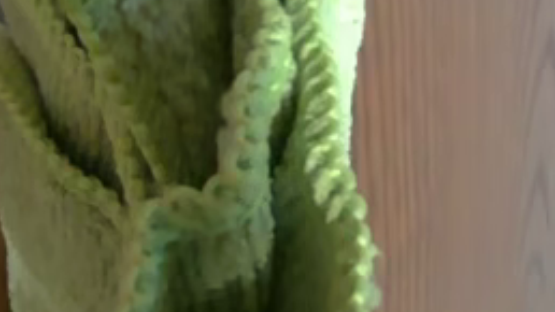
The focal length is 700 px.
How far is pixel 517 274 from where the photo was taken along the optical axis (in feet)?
1.973

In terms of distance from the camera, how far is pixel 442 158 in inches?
15.79

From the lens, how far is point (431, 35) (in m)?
0.349

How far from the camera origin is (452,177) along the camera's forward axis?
1.390 ft

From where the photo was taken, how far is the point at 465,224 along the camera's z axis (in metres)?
0.464

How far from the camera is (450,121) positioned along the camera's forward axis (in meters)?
0.398

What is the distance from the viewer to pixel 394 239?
0.377 metres

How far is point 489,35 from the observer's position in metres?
0.411
